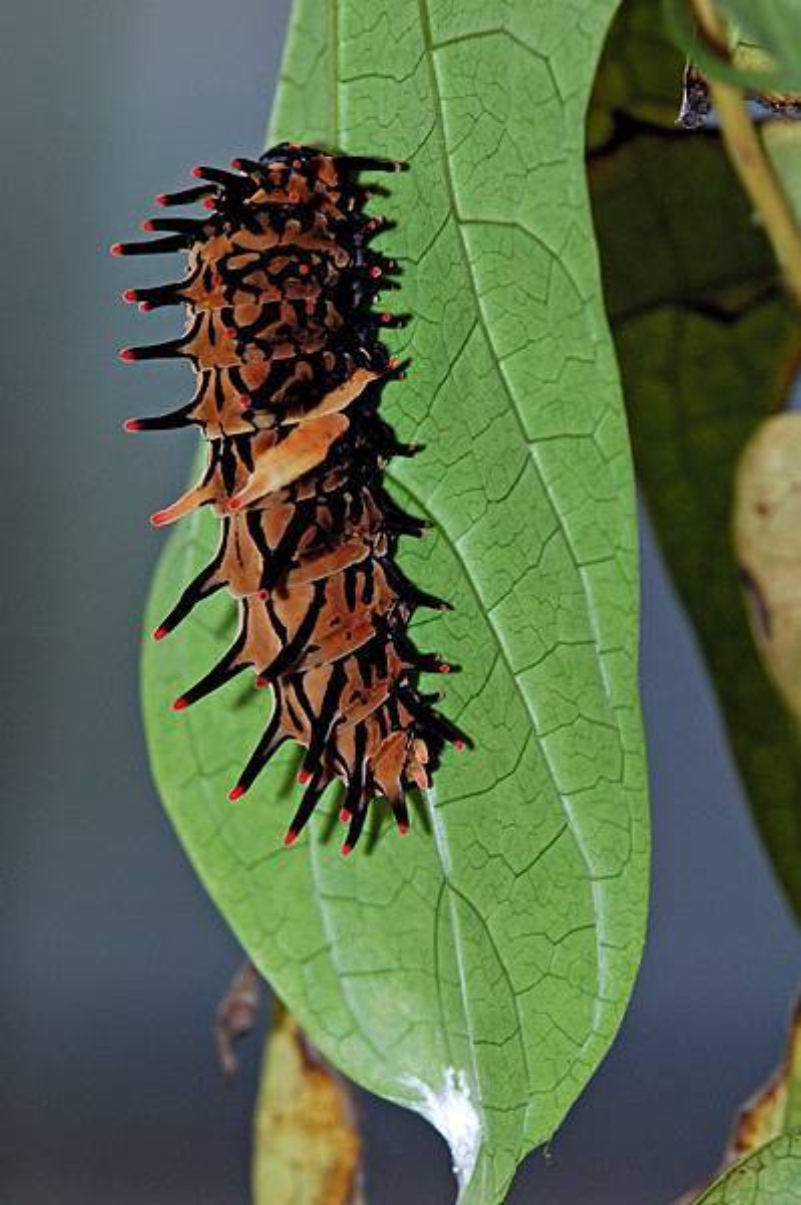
camera-to-orange-brown caterpillar segment distance:
19.9 cm
lens-to-surface at (438, 740) distance:
20.8 cm
camera depth of the surface at (350, 695):
20.7 cm
